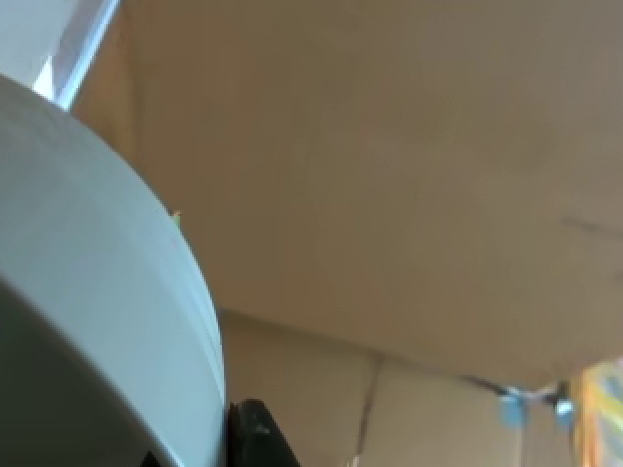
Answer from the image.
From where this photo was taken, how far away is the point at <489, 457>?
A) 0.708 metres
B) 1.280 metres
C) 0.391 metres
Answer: B
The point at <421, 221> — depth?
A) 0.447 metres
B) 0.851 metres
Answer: B
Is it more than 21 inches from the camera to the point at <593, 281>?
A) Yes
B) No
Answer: A
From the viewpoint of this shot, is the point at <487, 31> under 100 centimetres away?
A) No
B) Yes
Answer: B
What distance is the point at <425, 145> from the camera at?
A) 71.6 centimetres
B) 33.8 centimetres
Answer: A
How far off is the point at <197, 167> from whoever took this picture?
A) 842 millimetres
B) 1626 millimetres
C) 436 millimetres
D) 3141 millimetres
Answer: A
